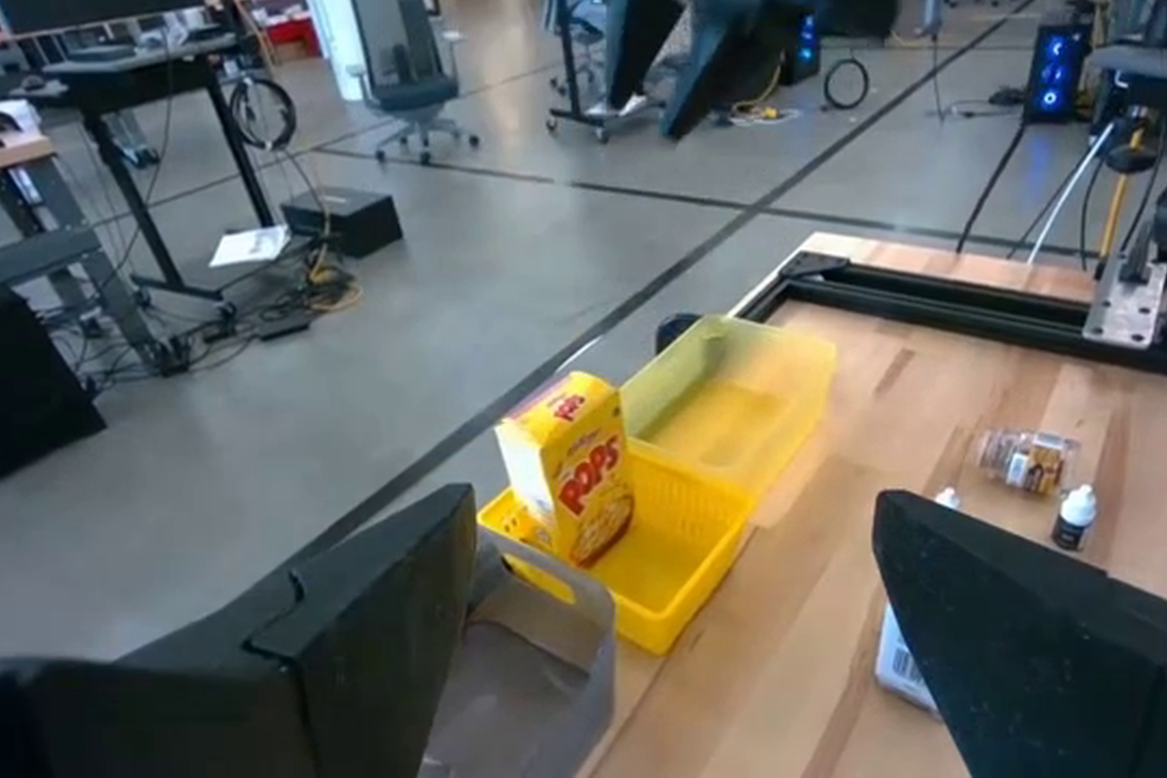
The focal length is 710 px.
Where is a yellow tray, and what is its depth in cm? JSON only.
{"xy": [661, 570], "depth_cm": 47.9}
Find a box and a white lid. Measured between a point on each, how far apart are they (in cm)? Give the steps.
Box: at (559, 433), depth ≈ 42.1 cm
White lid: at (1076, 507), depth ≈ 44.1 cm
Gap across the image ≈ 32.9 cm
Depth gap = 44.1 - 42.1 = 2.0 cm
Total distance = sqrt(gap across the image^2 + depth gap^2) = sqrt(32.9^2 + 2.0^2) = 33.0 cm
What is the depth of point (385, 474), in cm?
197.2
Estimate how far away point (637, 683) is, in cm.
41.5
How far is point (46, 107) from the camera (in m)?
2.53
